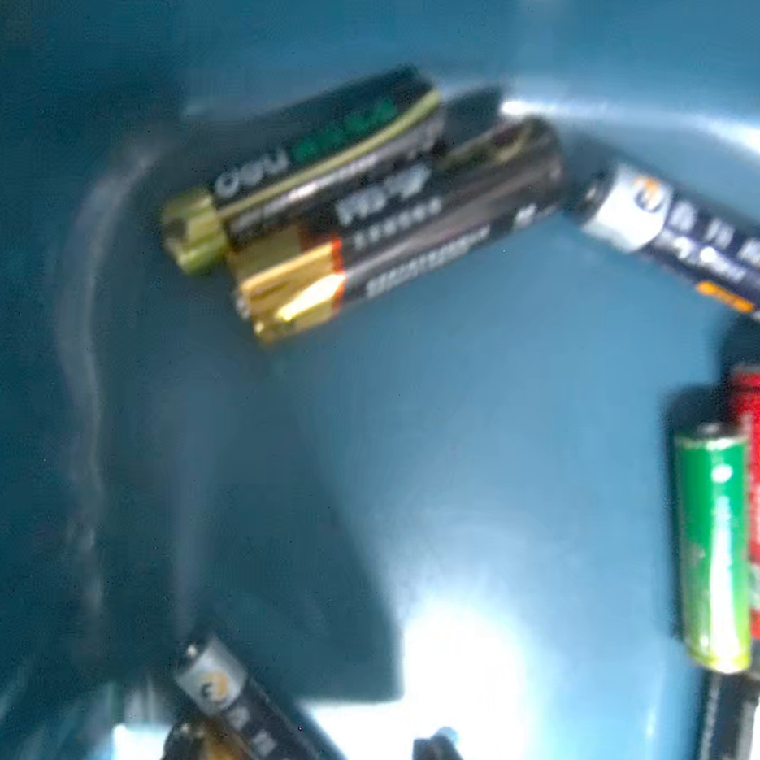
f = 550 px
Input: What's your best estimate of how long the green battery at (710,449) is, in cm? A rough figure will do. Digits only.
Output: 4
Input: how far away is the green battery at (710,449) from the camera in this shot
(Unit: cm) A rough figure will do. Digits only.
Output: 9
